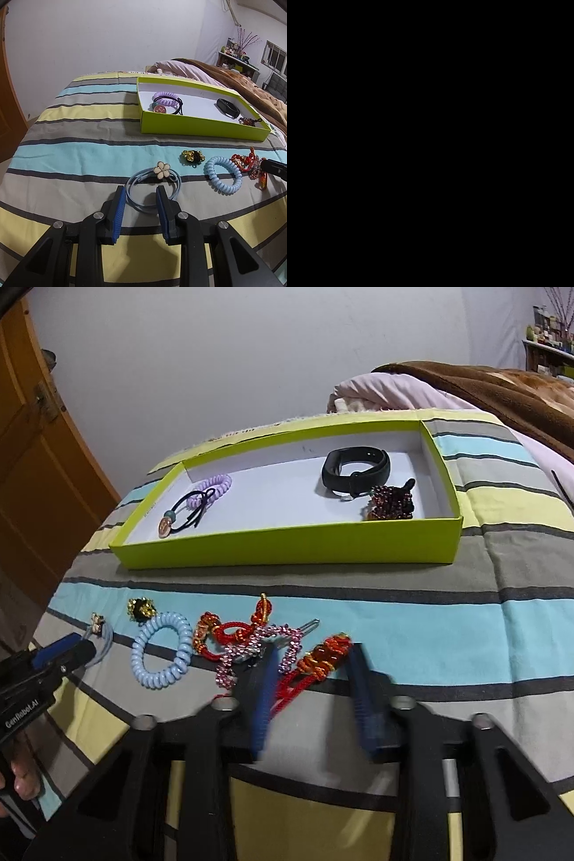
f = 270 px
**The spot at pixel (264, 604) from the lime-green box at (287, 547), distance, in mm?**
38 millimetres

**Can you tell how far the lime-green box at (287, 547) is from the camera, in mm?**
159 millimetres

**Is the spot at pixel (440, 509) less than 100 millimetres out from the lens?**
no

